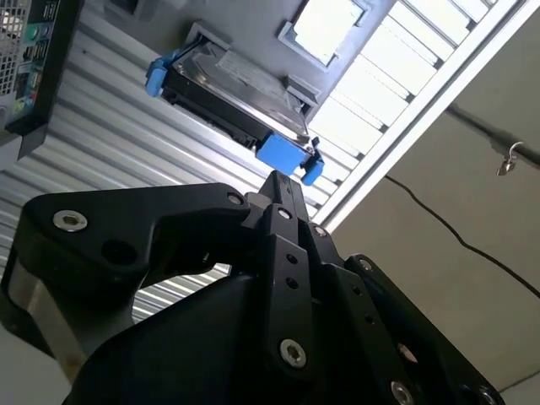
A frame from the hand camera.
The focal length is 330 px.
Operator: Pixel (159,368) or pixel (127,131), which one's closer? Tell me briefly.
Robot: Pixel (159,368) is closest.
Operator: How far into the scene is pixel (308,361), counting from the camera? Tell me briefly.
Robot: Its depth is about 63 mm.
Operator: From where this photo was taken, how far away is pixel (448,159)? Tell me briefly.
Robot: The depth is 1267 mm.
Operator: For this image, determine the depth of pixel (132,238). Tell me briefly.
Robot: 75 mm or so.
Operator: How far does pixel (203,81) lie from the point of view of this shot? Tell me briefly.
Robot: It's 191 mm away.
